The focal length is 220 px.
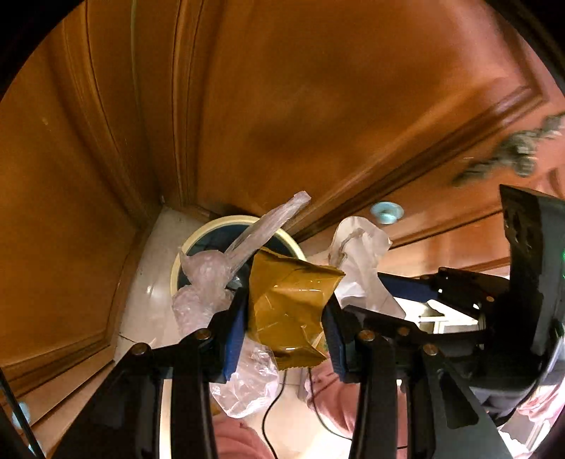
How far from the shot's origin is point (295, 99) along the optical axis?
0.515ft

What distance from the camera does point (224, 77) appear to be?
149 millimetres

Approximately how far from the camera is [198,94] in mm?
172

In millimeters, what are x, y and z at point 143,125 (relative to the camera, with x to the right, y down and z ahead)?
(-188, -155, 223)

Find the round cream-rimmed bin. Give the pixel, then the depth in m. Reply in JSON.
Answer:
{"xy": [226, 222], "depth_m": 0.342}

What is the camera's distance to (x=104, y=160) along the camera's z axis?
0.593 feet

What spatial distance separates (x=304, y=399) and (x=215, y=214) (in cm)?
56.9

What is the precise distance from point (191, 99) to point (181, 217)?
1.262ft

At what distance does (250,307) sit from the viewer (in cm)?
10.6

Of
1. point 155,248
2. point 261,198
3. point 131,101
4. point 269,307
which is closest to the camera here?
point 269,307

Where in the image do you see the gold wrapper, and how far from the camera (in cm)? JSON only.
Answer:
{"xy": [290, 299], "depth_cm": 10.2}

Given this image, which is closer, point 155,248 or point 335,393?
point 335,393

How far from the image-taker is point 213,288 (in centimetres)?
13.5

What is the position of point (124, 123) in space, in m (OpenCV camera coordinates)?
(-0.188, -0.138, 0.181)

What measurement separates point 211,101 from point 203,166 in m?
0.128

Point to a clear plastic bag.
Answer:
(208,282)

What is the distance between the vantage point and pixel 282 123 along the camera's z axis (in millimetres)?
187

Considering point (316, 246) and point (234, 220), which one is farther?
point (316, 246)

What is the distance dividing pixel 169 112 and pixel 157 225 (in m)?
0.357

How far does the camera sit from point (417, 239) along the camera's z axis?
11.51 inches
